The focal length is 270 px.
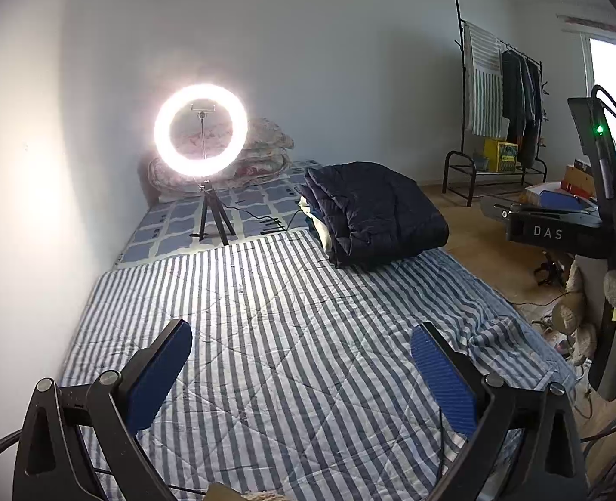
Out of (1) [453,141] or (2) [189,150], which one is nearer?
(2) [189,150]

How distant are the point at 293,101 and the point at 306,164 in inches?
17.92

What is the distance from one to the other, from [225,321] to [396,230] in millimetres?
423

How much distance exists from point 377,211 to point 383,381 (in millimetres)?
403

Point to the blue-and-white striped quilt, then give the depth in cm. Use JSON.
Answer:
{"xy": [298, 341], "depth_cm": 44.4}

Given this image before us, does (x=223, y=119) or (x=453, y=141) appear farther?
(x=453, y=141)

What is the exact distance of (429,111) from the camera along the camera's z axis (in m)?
1.842

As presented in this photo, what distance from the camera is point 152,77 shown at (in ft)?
3.817

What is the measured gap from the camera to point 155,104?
1.250m

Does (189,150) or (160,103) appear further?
(160,103)

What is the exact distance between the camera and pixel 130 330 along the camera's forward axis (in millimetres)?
462

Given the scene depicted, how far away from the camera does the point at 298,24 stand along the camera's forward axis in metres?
1.273

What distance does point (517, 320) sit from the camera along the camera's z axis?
16.06 inches

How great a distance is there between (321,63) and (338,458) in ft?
6.402

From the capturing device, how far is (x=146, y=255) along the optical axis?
77.6 cm

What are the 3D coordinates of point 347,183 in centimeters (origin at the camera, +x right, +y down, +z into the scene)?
(10.9, -18.5, 71.0)

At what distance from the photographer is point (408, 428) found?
0.939 ft

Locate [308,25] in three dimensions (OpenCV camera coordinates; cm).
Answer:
(1.7, -150.1, 129.2)
